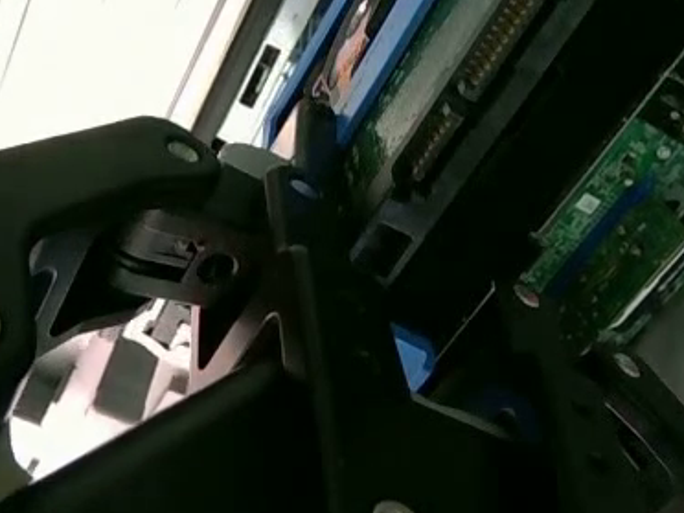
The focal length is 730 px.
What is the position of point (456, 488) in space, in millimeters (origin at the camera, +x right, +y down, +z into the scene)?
(13, 25, 81)

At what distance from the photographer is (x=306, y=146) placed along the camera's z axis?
0.143 meters

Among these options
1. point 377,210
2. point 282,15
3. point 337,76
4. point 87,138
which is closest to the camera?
point 87,138

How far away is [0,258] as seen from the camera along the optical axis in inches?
3.02

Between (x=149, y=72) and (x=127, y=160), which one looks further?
(x=149, y=72)

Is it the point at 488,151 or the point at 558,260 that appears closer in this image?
the point at 488,151

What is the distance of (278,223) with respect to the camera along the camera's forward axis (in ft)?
0.344

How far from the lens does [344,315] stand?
9.0 centimetres

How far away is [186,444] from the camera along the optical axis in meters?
0.072

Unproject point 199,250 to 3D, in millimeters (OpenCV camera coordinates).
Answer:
(-22, -1, 110)

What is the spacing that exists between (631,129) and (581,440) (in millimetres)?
403

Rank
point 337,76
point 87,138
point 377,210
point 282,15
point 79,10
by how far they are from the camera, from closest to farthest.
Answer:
point 87,138 < point 377,210 < point 337,76 < point 282,15 < point 79,10

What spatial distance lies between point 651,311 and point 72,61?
1.402 feet

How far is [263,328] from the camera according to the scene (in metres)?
0.096

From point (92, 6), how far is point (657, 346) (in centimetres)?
43.7

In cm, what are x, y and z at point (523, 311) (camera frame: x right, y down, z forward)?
(2.9, 0.9, 12.0)

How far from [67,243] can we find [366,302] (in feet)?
0.130

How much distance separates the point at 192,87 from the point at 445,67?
14.07 inches

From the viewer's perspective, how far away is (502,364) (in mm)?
111

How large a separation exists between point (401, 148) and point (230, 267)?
0.035 metres

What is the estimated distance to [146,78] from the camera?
0.446 meters

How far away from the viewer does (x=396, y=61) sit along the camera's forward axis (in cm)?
14.3

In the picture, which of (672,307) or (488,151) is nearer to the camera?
(488,151)
